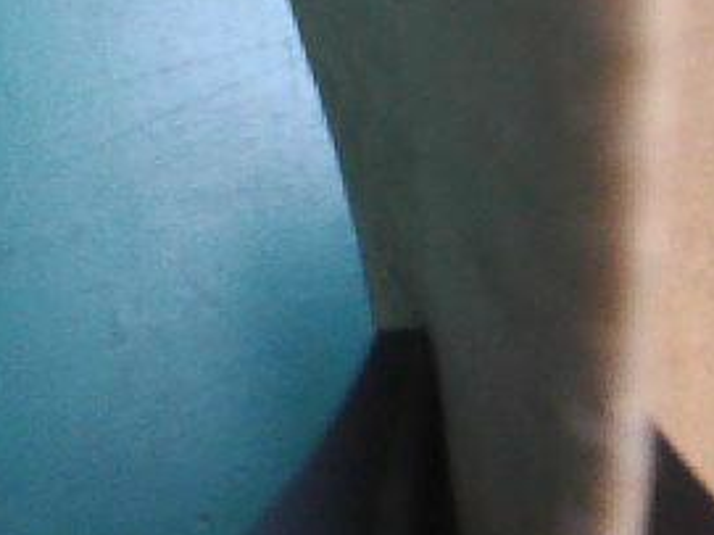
At what distance from the camera does pixel (127, 486) appear? Answer: approx. 33.2 centimeters
At what distance from the camera does pixel (130, 159) appear? Answer: approx. 34.3 centimeters
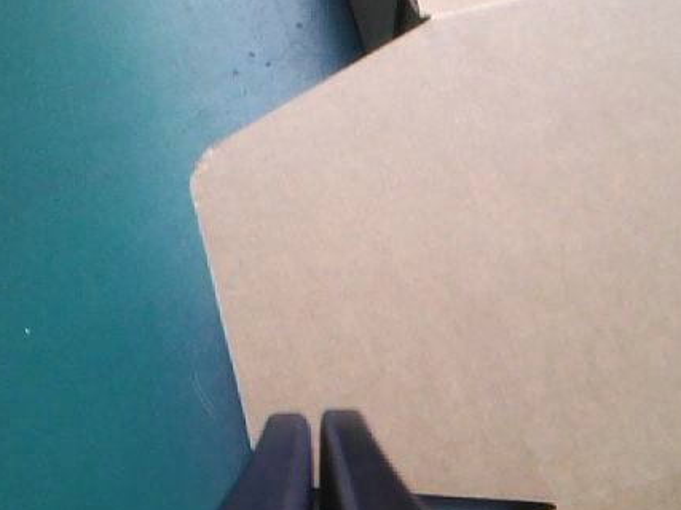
At what distance from the camera does pixel (169, 110) appear? Answer: approx. 38.4 centimeters
At what distance from the camera does pixel (58, 246) appear? Answer: approx. 35.5 centimeters
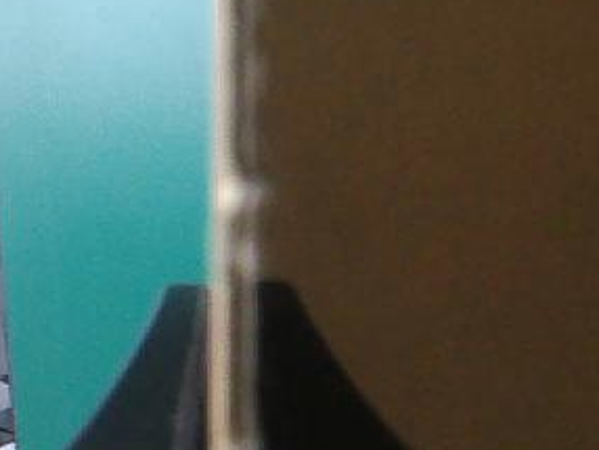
At what distance from the camera does pixel (107, 358) appear? Answer: approx. 52.5 centimeters
At what distance from the camera does pixel (292, 363) appear? Answer: approx. 9.8 centimeters
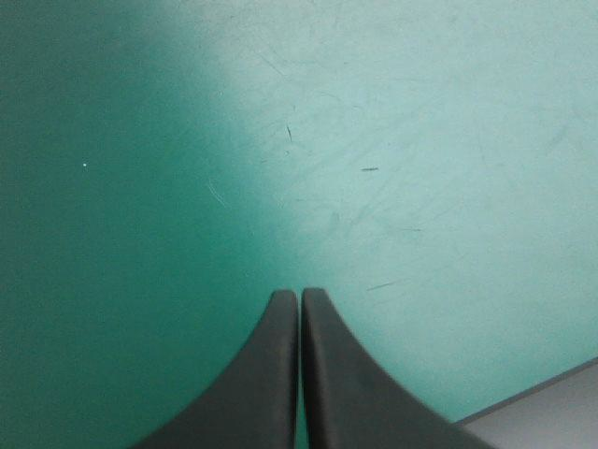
At what distance from the camera does pixel (141, 434) appear? Answer: approx. 22.7 centimeters
At what distance from the camera does pixel (115, 248) appear? Answer: approx. 25.6 centimeters
